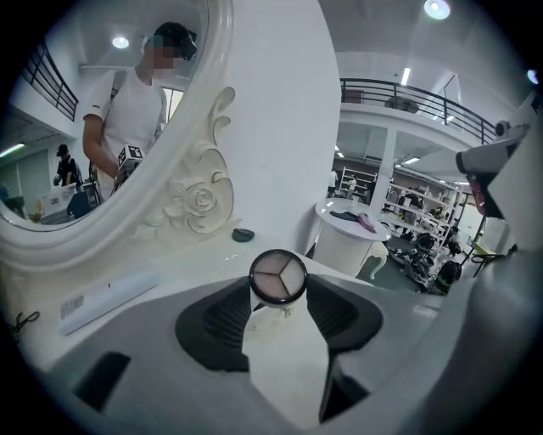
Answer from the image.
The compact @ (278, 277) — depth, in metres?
0.090 m

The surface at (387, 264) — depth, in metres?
1.431 m

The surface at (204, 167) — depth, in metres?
0.215 m

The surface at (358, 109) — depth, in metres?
2.005 m

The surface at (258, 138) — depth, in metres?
0.346 m

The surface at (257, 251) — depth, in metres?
0.265 m

